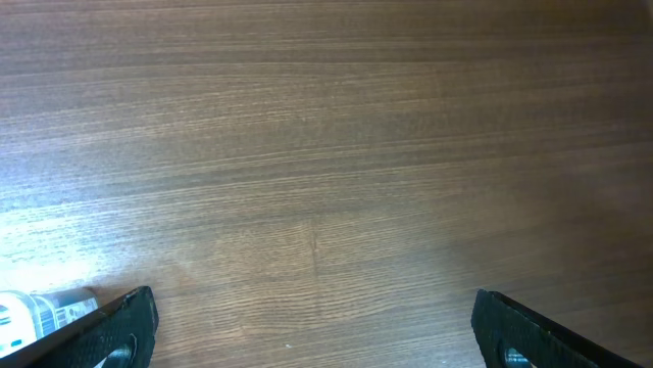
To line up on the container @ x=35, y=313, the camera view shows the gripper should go down.
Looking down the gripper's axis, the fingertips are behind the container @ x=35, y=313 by 9.7 centimetres.
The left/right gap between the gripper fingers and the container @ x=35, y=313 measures 20.2 centimetres to the left.
